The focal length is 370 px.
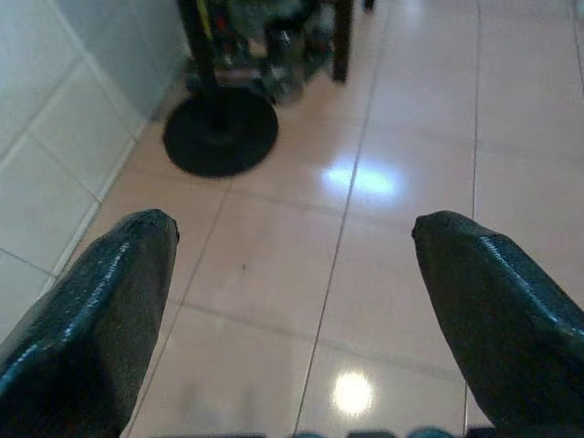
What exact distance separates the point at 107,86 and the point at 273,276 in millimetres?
541

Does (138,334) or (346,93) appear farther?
(346,93)

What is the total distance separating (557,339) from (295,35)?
89.8cm

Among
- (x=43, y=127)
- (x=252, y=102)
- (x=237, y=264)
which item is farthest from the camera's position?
(x=252, y=102)

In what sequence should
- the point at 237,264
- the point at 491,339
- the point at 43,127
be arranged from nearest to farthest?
the point at 491,339
the point at 43,127
the point at 237,264

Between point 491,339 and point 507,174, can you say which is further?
point 507,174

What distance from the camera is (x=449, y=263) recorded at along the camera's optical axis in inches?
3.30

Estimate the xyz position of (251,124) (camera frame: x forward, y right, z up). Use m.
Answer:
(0.930, -0.100, 0.225)

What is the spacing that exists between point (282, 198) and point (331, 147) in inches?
7.33

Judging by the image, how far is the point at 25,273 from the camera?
708 mm

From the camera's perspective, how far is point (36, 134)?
659 mm

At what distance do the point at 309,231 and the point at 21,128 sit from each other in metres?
0.567

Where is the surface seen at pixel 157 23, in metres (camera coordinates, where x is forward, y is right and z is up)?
(0.902, -0.326, 0.465)

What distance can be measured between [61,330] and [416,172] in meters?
0.901

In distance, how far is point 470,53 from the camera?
1057 millimetres

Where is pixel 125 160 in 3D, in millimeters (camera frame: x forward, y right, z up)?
(922, -412, 135)

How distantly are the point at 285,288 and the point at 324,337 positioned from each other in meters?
0.125

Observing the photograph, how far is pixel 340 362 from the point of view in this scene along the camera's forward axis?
711 millimetres

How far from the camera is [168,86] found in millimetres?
1010

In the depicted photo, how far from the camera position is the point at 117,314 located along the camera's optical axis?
0.210 feet

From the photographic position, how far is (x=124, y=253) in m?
0.070

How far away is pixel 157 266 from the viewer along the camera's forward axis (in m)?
0.085

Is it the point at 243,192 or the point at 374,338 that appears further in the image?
the point at 243,192
